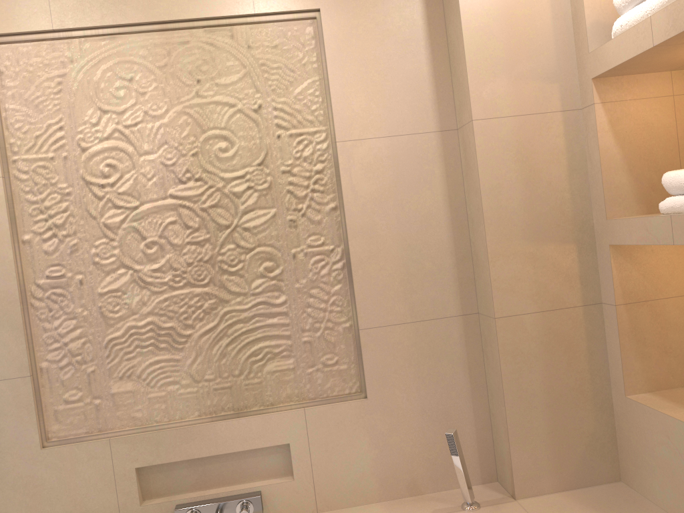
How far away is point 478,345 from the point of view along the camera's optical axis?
2064mm

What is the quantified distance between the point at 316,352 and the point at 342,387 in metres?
0.15

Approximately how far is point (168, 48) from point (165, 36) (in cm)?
4

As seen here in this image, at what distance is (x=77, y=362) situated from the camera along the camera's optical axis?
1936 millimetres

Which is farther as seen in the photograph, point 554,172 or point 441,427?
point 441,427

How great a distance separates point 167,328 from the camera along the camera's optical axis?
6.45 feet

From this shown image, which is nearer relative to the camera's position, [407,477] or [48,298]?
[48,298]

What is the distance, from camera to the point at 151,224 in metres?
1.96

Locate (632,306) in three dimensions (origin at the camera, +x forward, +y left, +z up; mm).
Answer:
(1885, -924, -158)

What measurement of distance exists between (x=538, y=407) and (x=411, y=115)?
1.06 metres

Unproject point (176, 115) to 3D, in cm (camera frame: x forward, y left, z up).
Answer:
(195, 55, 47)

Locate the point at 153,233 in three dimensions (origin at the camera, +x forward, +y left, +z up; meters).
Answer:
(1.96, 0.62, 0.08)

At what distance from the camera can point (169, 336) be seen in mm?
1971

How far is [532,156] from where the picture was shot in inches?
75.4

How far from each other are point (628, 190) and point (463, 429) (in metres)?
0.97

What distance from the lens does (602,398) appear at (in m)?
1.96

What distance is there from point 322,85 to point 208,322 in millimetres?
888

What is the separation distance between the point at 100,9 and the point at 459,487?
1.99 meters

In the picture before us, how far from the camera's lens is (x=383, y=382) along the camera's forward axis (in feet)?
6.65

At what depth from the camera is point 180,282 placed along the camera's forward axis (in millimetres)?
1973
